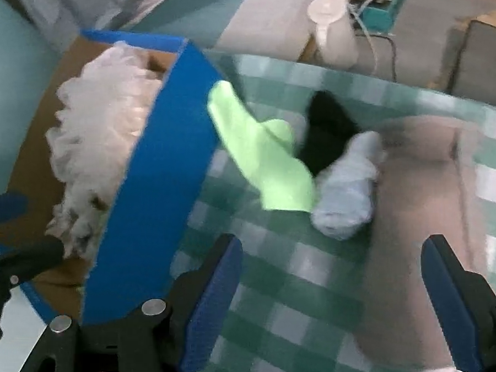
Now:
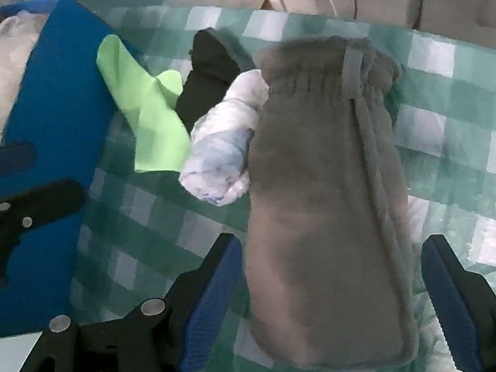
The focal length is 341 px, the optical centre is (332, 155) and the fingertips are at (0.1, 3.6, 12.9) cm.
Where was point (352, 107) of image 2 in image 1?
[458, 171]
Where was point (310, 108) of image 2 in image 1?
[427, 169]
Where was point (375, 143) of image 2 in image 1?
[470, 198]
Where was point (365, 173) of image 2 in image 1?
[463, 220]
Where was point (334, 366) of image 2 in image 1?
[426, 366]
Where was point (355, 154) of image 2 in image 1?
[457, 205]
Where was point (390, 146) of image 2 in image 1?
[475, 198]
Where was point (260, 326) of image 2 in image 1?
[364, 338]
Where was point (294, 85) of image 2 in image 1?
[417, 150]
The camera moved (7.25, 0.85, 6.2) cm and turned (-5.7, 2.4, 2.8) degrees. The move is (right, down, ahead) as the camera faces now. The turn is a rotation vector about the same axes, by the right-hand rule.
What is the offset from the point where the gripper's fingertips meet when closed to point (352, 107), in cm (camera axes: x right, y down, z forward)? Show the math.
Same point in image 1: (458, 171)
Lens distortion: too large to triangulate
Estimated depth ≈ 18.7 cm
Right of the camera = (x − centre x) × depth ÷ focal length = (352 − 332) × 18.7 ÷ 341 = 1.1 cm
Down from the camera = (y − centre y) × depth ÷ focal length = (107 − 155) × 18.7 ÷ 341 = -2.6 cm
Offset = (right, down, depth) − fingertips = (1.1, -2.6, 18.7) − (0.1, 3.6, 12.9) = (1.0, -6.2, 5.8) cm
Would the fingertips close on that exact spot? no
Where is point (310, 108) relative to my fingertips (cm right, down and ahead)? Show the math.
Same point in image 1: (427, 169)
Lens distortion: small
Without the rotation = (427, 169) rotated by (5.7, -2.4, -2.8) degrees = (412, 131)
Shift in x = 412 − 310 = 102 px
Pixels from centre = 412 − 332 = 80 px
Depth = (focal length × move right − pixels from centre × move ahead) ÷ shift = (341 × 7.25 − 80 × 6.2) ÷ 102 = (2472.25 − 496) ÷ 102 = 1976.25 ÷ 102 = 19.4 cm
Right of the camera = (x − centre x) × depth ÷ focal length = (310 − 332) × 19.4 ÷ 341 = -1.3 cm
Down from the camera = (y − centre y) × depth ÷ focal length = (108 − 155) × 19.4 ÷ 341 = -2.7 cm
Offset = (right, down, depth) − fingertips = (-1.3, -2.7, 19.4) − (0.1, 3.6, 12.9) = (-1.4, -6.3, 6.5) cm
Would the fingertips close on that exact spot? no
